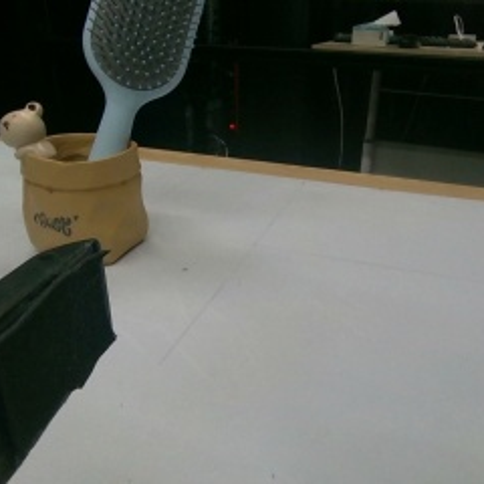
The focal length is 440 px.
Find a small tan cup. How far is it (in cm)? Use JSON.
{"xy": [83, 202], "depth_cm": 28.7}
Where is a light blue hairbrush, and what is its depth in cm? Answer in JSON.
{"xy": [140, 31], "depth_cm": 28.8}
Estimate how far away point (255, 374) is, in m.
0.222
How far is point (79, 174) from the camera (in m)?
0.278
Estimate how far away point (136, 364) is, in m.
0.227
